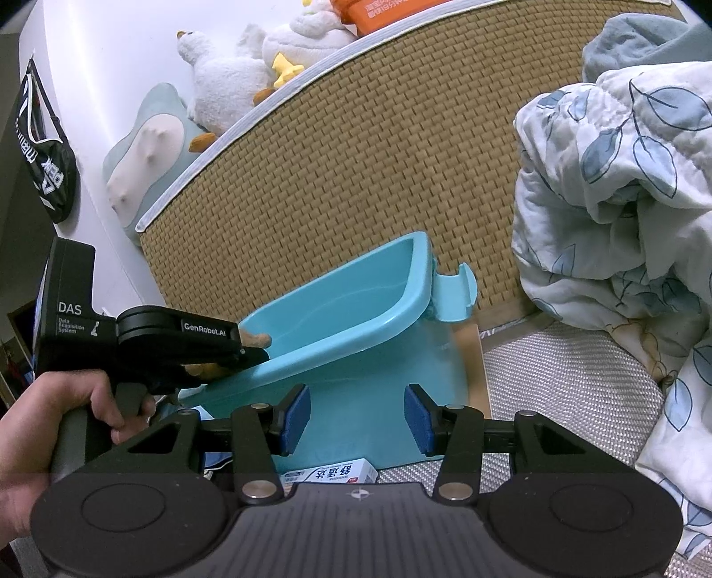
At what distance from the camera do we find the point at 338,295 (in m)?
0.38

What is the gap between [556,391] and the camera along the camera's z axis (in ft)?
0.83

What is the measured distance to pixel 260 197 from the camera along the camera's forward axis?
0.47m

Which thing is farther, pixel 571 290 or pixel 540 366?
pixel 540 366

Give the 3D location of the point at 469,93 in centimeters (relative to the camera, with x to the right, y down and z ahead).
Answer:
(14.6, -28.9, 34.1)

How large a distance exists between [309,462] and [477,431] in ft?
0.84

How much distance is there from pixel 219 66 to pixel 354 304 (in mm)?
529

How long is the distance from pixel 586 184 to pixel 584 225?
0.10 meters

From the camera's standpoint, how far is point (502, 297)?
39.2 centimetres

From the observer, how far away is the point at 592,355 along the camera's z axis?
0.24 meters

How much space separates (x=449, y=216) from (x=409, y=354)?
0.836 feet

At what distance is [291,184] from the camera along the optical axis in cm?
44.7

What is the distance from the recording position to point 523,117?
0.743 feet

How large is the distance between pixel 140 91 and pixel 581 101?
918mm

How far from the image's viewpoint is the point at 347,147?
408 mm

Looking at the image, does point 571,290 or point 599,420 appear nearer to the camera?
point 599,420

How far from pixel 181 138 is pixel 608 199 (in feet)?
2.24

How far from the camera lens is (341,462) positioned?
0.954 ft

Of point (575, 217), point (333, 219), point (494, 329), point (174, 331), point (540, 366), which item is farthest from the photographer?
point (333, 219)

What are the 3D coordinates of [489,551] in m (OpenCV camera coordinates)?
(0.019, 0.034, 0.037)

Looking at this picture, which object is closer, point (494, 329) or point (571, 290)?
point (571, 290)

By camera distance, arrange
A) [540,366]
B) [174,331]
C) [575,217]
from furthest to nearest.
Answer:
[540,366] → [575,217] → [174,331]

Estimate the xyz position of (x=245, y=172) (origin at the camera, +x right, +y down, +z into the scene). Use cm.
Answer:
(-16.9, -22.0, 45.6)
